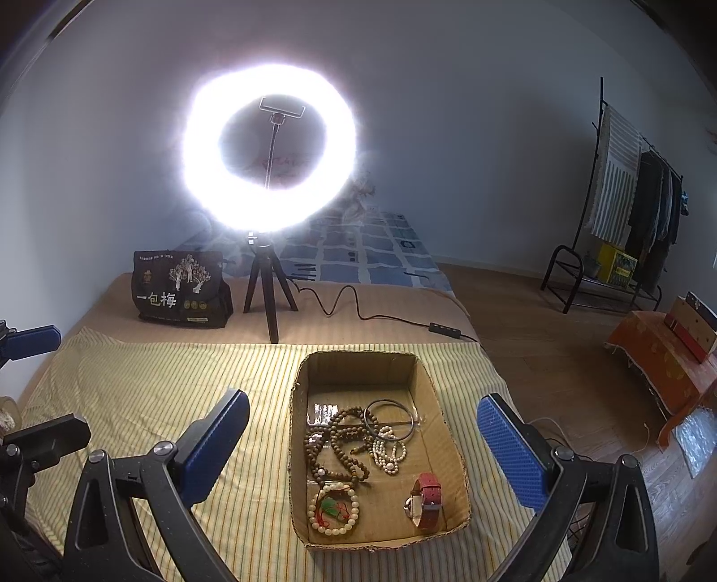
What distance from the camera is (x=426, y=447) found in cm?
32.5

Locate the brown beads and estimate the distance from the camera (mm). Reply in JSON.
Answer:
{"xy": [334, 448], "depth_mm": 306}

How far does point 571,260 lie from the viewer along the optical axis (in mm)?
1539

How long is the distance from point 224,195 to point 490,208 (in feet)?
5.64

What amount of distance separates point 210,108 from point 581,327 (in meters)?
1.95

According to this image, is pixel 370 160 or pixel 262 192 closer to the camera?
pixel 262 192

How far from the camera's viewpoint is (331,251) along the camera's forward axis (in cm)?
94.4

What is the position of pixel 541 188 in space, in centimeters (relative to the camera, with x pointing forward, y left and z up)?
(150.2, -127.3, 86.2)

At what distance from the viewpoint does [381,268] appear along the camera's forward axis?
846 mm

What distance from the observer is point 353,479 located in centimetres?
27.4

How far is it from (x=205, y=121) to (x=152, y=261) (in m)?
0.31

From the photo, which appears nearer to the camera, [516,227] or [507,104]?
[507,104]

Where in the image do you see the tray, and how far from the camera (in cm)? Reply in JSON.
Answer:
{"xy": [298, 452], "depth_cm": 27.1}

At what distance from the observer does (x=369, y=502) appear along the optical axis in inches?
10.09

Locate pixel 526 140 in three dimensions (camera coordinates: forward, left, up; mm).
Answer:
(1327, -1105, 1134)

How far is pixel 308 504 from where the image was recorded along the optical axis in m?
0.24

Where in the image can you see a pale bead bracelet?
(334, 508)

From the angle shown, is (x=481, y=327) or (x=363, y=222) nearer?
(x=481, y=327)

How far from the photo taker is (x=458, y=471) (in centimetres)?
25.0

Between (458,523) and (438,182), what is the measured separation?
171.7 centimetres
